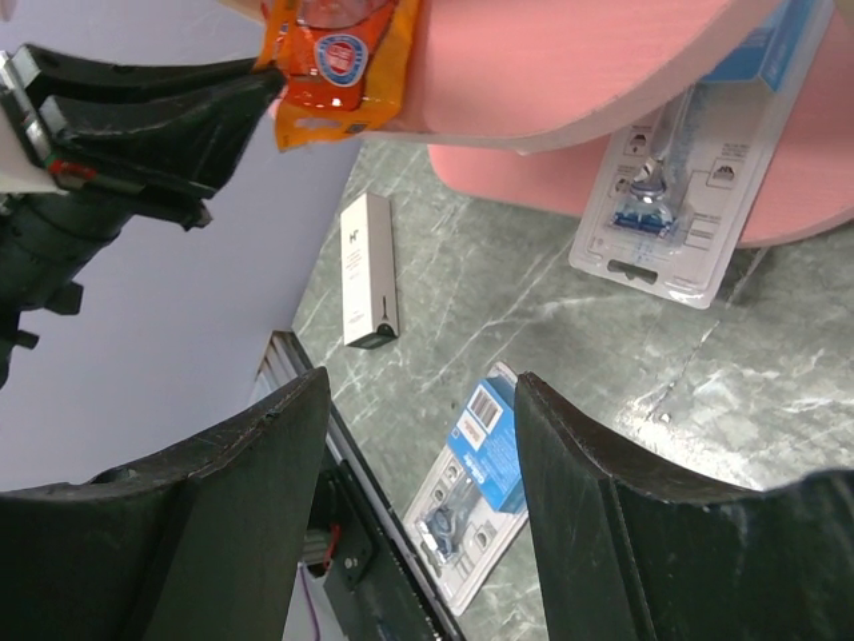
- Check which is nearer my gripper tips — the orange snack packet or the pink board seen at x=805, y=199.
= orange snack packet
